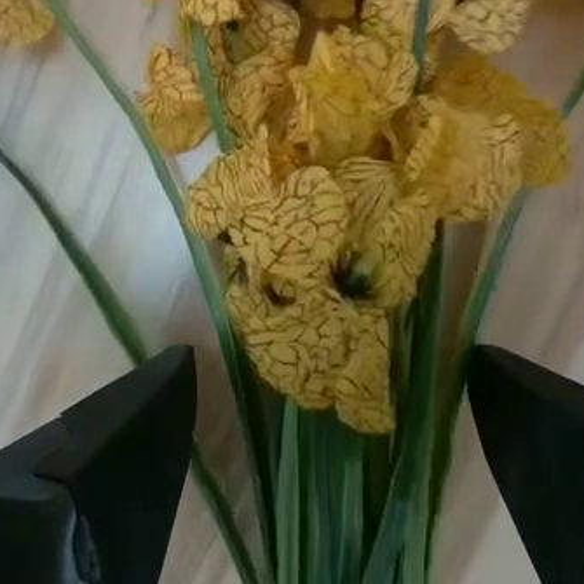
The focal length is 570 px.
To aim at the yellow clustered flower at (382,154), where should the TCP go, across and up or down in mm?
right: 6, then up: 43
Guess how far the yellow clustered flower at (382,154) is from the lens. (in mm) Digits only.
88
